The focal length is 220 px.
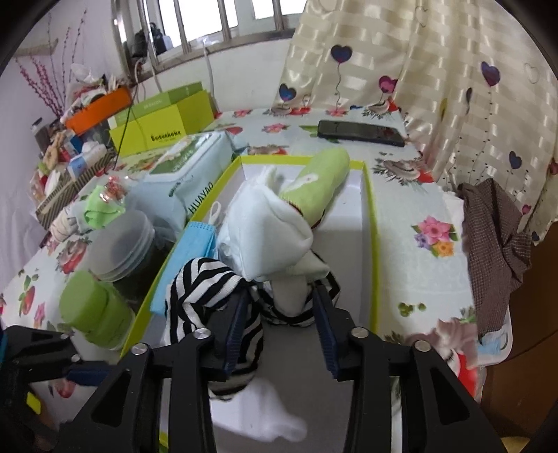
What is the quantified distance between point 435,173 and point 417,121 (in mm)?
137

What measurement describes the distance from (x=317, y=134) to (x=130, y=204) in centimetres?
31.9

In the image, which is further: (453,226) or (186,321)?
(453,226)

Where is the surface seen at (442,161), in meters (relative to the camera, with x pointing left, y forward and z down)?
(-0.389, 0.377, -0.179)

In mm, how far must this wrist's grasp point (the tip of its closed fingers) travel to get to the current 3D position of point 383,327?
81

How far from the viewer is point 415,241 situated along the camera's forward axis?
0.586 ft

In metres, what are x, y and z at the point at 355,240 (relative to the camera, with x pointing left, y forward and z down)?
(-0.070, 0.187, 0.003)

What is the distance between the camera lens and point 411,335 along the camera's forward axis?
12.4cm

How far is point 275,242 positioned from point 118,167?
0.544m

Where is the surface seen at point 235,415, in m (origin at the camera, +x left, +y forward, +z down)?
(0.028, 0.102, 0.117)

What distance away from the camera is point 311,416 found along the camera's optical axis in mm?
99

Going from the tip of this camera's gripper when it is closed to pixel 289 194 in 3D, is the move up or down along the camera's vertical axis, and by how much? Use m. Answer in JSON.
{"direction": "up", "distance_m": 0.068}

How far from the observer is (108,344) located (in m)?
0.122

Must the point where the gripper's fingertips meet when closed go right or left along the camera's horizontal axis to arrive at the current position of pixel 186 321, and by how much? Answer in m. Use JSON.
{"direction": "left", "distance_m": 0.053}

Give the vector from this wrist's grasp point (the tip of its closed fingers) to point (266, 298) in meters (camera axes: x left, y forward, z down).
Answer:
(0.008, -0.003, 0.000)

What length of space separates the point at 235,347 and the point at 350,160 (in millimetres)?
210

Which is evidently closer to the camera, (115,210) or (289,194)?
(289,194)

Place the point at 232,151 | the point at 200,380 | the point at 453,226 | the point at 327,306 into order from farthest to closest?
the point at 232,151, the point at 453,226, the point at 327,306, the point at 200,380

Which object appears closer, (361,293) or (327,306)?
(327,306)

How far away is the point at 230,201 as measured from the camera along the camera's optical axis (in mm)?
237

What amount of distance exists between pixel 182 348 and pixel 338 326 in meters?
0.063

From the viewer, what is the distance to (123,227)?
153 millimetres

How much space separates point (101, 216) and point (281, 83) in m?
0.474

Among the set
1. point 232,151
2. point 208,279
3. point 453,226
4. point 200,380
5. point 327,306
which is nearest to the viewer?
point 200,380

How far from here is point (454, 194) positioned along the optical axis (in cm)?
44.4

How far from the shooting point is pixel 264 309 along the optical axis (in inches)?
5.24

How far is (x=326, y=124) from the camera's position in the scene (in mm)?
367
